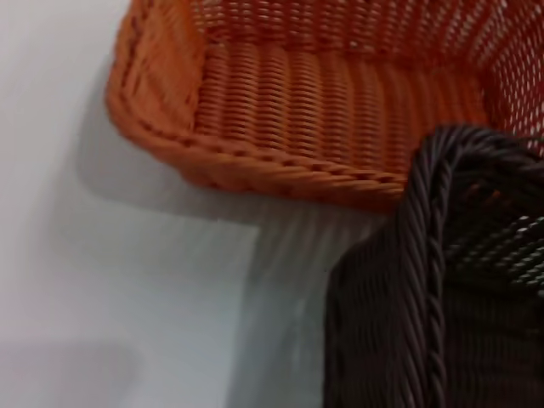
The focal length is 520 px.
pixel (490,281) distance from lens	0.341 meters
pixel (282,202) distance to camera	0.368 meters
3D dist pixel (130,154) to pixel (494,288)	0.264 meters
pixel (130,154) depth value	0.371 meters
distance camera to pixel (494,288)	0.342 meters
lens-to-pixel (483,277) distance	0.341 meters
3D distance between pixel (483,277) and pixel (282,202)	0.141 meters
